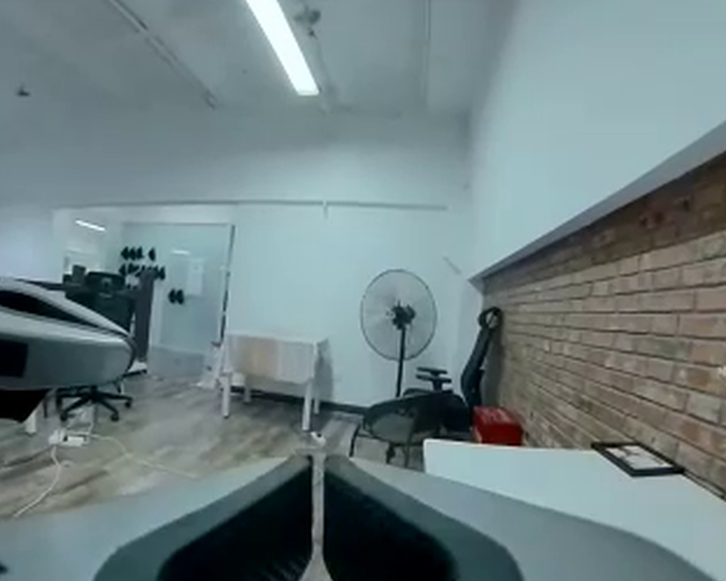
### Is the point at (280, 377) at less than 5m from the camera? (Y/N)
Y

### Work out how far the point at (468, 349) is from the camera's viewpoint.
3.26m

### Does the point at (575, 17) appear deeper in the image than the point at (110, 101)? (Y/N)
N

